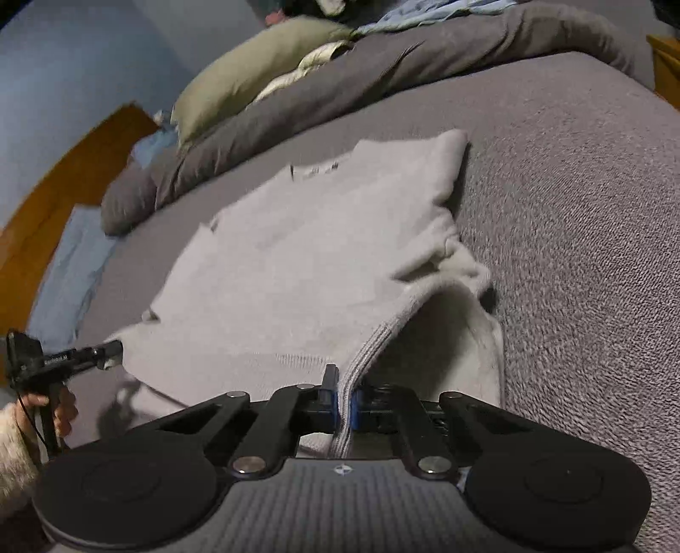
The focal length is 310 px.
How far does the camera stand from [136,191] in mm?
996

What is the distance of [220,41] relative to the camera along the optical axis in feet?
5.759

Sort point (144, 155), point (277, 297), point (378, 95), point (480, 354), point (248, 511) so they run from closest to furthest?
point (248, 511)
point (480, 354)
point (277, 297)
point (378, 95)
point (144, 155)

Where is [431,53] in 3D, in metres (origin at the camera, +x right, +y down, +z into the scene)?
(0.178, -0.498, 0.486)

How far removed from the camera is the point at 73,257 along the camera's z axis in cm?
105.7

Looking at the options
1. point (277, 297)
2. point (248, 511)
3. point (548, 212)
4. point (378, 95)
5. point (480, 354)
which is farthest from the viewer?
point (378, 95)

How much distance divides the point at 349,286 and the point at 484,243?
123 millimetres

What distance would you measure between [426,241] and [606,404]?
187 millimetres

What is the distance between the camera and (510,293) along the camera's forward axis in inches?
8.26

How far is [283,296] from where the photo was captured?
0.310m

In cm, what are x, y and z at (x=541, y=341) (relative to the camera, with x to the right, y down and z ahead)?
(12.9, 2.8, 17.7)

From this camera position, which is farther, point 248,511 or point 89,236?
point 89,236

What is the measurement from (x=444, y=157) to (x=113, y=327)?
0.791 metres

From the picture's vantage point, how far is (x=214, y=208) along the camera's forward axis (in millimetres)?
682

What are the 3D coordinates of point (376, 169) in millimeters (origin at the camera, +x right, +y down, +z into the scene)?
(43, -167, 387)

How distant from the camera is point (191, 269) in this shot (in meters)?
0.490

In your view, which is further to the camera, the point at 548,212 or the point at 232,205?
the point at 232,205

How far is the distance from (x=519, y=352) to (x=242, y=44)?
1249 mm

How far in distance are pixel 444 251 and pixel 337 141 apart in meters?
0.403

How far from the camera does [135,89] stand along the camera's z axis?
1.566 meters

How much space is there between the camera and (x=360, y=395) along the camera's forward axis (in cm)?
10.2

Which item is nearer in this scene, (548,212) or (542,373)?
(542,373)

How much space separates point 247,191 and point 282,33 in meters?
0.690
